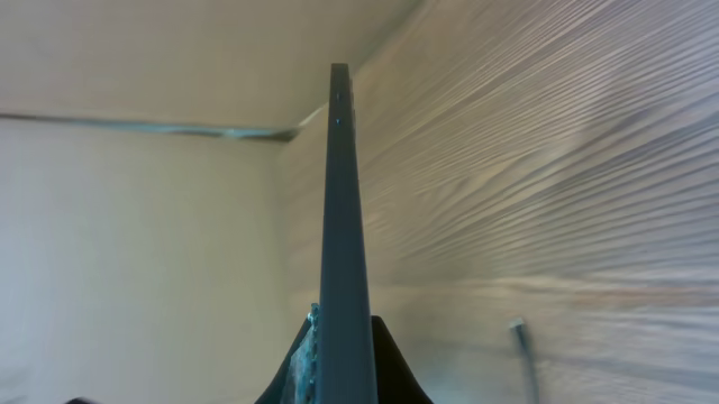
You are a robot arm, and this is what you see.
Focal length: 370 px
camera to the spot at pixel (716,163) distance pls
Tell me briefly.
Maybe 24.2cm.
depth from camera for the spot at pixel (488,125)
Tell me briefly.
Roughly 39.9cm from the viewpoint.
Find the real distance, not the image one, between the spot at pixel (26,77) and the spot at pixel (716,163). Answer in a sentence.
My estimate is 91.2cm.
Range to the spot at pixel (26,77)? Answer in a sentence.
I'd say 62.2cm.
What's the depth to the spot at pixel (312,186)? Tell me briefly.
80.4cm from the camera.
At what distance from the camera does the spot at pixel (393,90) appear? Tell me briefly.
Estimated at 54.4cm.
How far off is the spot at pixel (240,383) from whoever took this picture? Tell me briefly.
Roughly 86.9cm from the viewpoint.
